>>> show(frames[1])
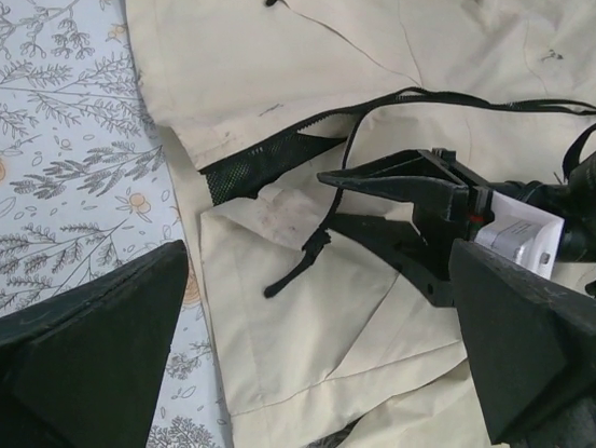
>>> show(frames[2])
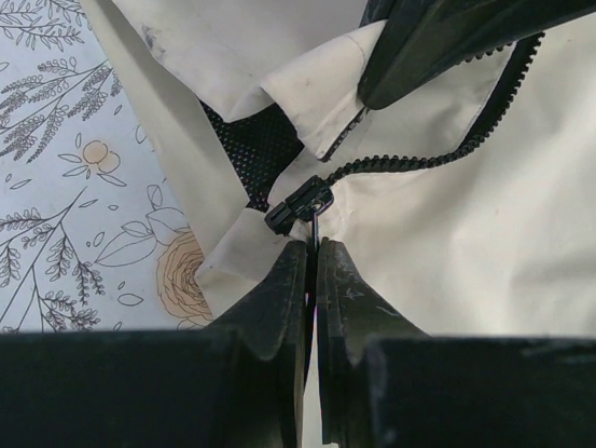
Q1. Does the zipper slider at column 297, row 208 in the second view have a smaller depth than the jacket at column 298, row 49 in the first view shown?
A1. Yes.

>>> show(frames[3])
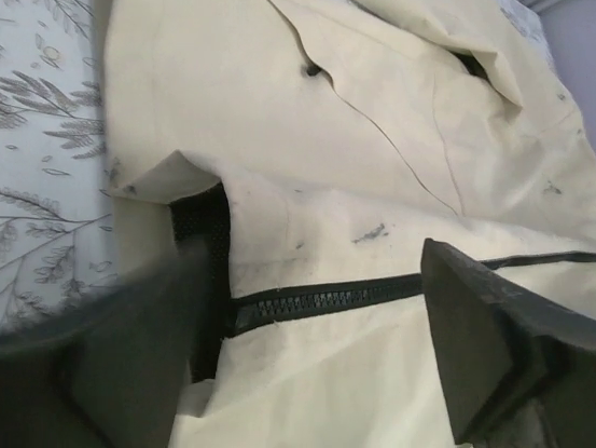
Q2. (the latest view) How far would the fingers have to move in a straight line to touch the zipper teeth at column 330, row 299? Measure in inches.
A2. 1.5 in.

